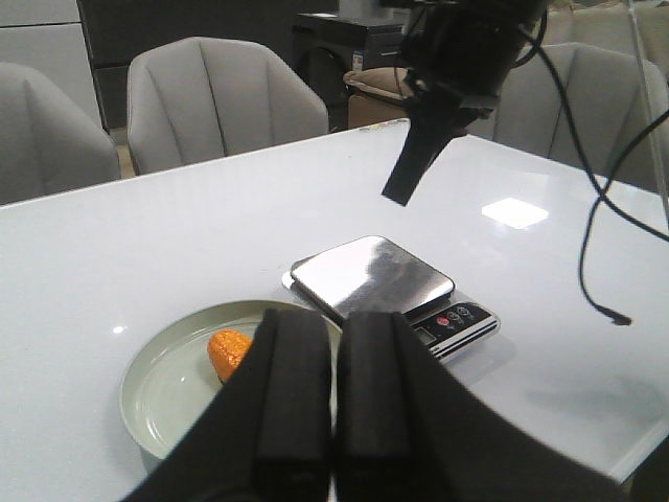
- How far back from the lens is point x=141, y=166?
Options: 107 cm | 394 cm | 166 cm | 256 cm
- 107 cm
- How far back from the lens is the plate at x=158, y=387?
Options: 163 cm | 85 cm | 44 cm
- 44 cm
- How far back from the lens is the corn at x=230, y=352?
Options: 73 cm | 43 cm
- 43 cm
- How far back from the lens is point x=439, y=149?
Options: 76 cm | 150 cm | 20 cm | 39 cm
- 39 cm
- How far back from the lens is point x=467, y=19?
Options: 45 cm | 32 cm | 64 cm | 91 cm
- 32 cm
